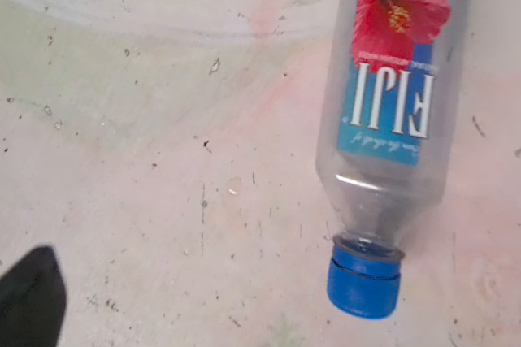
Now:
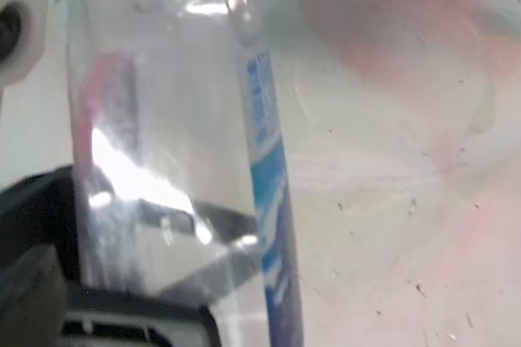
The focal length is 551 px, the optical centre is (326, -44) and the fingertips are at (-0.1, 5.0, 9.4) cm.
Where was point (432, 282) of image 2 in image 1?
[221, 140]
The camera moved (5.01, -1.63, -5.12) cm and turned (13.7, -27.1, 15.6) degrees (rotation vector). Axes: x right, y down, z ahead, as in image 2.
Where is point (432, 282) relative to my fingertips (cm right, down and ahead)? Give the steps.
Same point in image 1: (221, 140)
Lens distortion: small
With the camera's turn undone = (221, 140) rotated by (-13.7, 27.1, -15.6) degrees = (574, 304)
Shift in x = 574 - 432 = 142 px
Pixels from centre = 574 - 326 = 248 px
Depth = (focal length · move right - pixels from centre · move ahead) / shift = (551 · 5.01 - 248 · (-5.12)) / 142 = (2760.51 - (-1269.76)) / 142 = 4030.27 / 142 = 28.4 cm
Right of the camera ≈ 5.4 cm
Down from the camera ≈ 15.7 cm
From the fingertips = (right, down, depth) - fingertips = (5.4, 15.7, 28.4) - (-0.1, 5.0, 9.4) = (5.5, 10.7, 19.0) cm
Between the fingers? no
